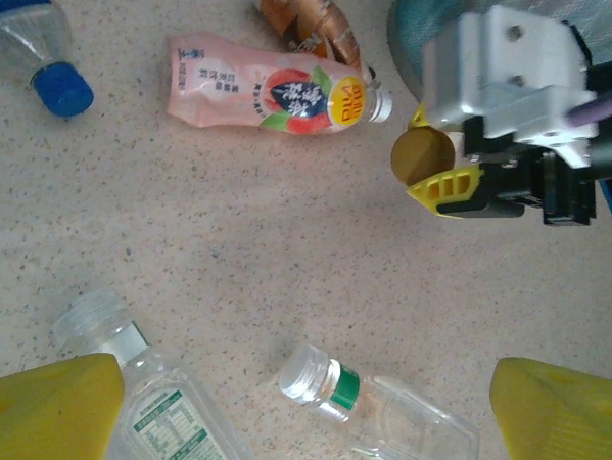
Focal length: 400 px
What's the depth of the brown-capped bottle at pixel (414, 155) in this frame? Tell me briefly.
263 mm from the camera.
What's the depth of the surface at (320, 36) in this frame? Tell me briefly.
367 mm from the camera.
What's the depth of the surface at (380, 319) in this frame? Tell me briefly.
374 mm from the camera.
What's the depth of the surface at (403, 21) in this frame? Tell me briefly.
461 mm from the camera.
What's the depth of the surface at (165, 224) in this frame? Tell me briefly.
302 mm from the camera.
